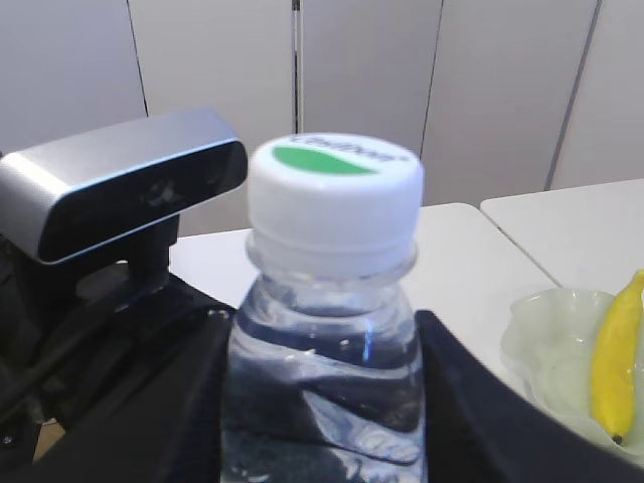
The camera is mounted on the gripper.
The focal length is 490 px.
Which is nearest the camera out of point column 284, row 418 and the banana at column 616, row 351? point column 284, row 418
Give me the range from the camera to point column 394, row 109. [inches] Roughly 56 in.
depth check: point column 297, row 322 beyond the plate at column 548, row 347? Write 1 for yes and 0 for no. 0
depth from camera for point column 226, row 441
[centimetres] Maybe 9 cm.
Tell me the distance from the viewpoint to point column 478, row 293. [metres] Estimated at 0.69 m.
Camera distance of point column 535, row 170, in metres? I'd estimate 1.65 m.
